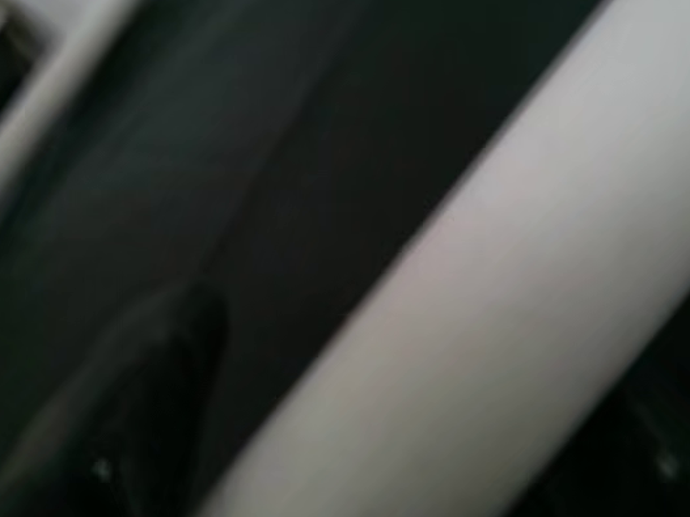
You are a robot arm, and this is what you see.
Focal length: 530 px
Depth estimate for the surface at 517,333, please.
2.7in
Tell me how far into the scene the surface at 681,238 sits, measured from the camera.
2.7in
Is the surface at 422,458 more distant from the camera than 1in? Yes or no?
yes
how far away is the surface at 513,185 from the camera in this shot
3.0in
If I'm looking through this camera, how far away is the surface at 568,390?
2.6in
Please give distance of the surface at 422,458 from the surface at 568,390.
0.8in
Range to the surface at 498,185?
3.0in
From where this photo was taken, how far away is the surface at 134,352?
2.7in
